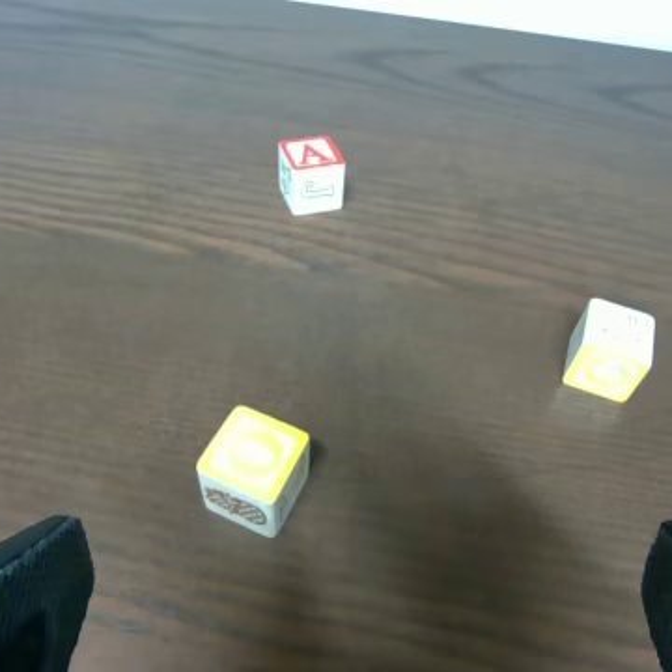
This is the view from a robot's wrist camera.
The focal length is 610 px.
Q: From the wrist camera view, how far is the yellow block located at 256,447 from the fingertips? A rough figure will do.
A: About 12 centimeters from the yellow block located at 256,447.
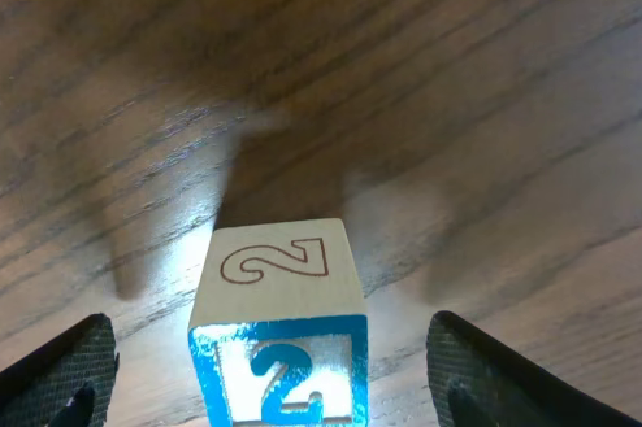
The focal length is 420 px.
Q: From the wrist camera view, how far is the block from the fingertips? A rough figure will do.
A: About 3 centimeters from the block.
